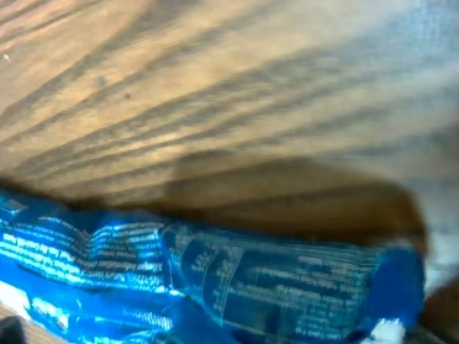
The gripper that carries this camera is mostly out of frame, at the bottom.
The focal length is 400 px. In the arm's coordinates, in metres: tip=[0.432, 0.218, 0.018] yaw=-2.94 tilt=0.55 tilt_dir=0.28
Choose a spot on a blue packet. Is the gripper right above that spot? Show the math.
Blue packet: at (228, 313)
Where the gripper would land: (211, 339)
Gap right in the picture ≈ 0.002 m
Gap up in the picture ≈ 0.007 m
Picture right, in the arm's axes = (cos(yaw), sin(yaw)) = (cos(-2.94), sin(-2.94)) = (-0.980, -0.200)
Picture up, in the arm's axes = (-sin(yaw), cos(yaw)) = (0.200, -0.980)
Move = gap right × picture right + gap up × picture up = 0.002 × (-0.980, -0.200) + 0.007 × (0.200, -0.980) = (-0.001, -0.007) m
Target = tip + move = (0.432, 0.218) + (-0.001, -0.007) = (0.431, 0.211) m
Length of the move = √((-0.001)² + (-0.007)²) = 0.007 m
Lined up (within 0.02 m)? 0.007 < 0.02, so yes
